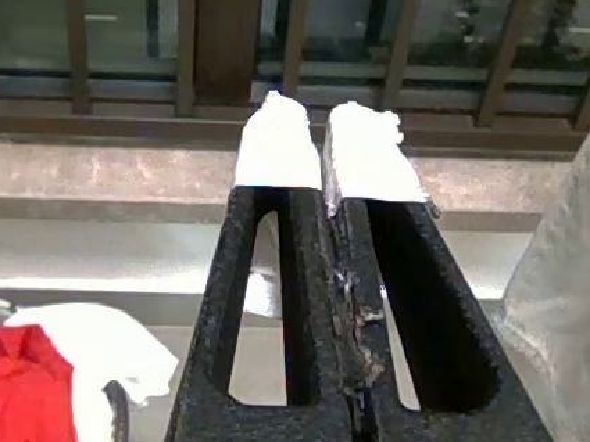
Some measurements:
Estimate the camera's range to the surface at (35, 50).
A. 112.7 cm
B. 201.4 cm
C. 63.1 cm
A.
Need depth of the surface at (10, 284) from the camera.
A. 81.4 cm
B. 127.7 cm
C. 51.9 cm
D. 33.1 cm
B.
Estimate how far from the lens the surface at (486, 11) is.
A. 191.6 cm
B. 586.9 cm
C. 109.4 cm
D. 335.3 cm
C.
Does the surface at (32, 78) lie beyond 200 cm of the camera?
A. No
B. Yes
A.
